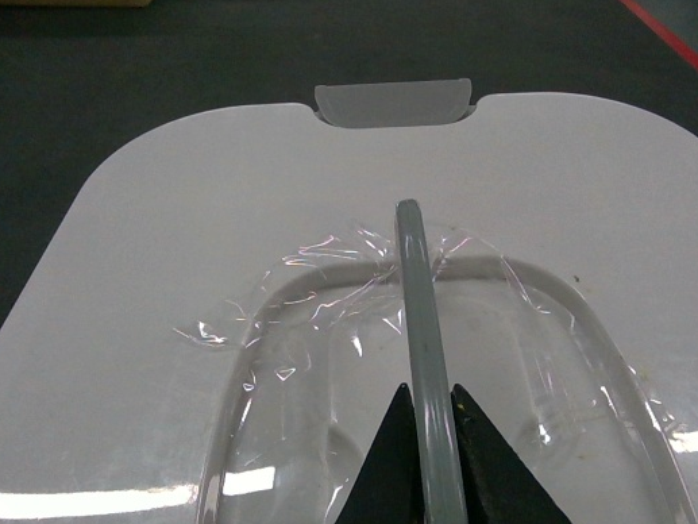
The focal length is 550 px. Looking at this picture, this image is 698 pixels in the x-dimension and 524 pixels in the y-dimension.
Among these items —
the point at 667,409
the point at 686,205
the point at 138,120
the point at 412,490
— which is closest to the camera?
the point at 412,490

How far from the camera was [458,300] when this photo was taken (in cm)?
14.2

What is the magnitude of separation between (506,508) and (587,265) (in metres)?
0.11

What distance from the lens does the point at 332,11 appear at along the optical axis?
0.92m

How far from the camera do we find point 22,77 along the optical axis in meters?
0.72

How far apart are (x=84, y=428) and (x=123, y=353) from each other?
21 mm

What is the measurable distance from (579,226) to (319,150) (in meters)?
0.09

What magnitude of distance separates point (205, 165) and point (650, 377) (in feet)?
0.50

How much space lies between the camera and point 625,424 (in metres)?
0.13

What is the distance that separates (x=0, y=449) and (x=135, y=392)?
39mm

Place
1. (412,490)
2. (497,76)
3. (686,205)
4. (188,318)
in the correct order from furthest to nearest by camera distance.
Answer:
(497,76) > (686,205) > (188,318) > (412,490)

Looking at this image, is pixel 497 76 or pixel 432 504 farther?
pixel 497 76

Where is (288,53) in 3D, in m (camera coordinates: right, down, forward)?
(-0.084, -0.291, 0.779)

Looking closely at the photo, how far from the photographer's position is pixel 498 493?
0.07 metres

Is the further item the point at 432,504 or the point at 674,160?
the point at 674,160

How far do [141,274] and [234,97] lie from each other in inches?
22.01

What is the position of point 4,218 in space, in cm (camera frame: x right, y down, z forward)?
(-30.1, -3.8, 49.7)

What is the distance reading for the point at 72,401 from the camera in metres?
0.14

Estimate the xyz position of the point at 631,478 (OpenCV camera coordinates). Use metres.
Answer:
(0.062, 0.048, 0.114)

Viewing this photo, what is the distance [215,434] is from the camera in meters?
0.12

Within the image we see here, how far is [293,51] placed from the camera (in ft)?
2.57

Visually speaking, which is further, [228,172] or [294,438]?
[228,172]

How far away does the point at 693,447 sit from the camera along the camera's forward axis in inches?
4.30
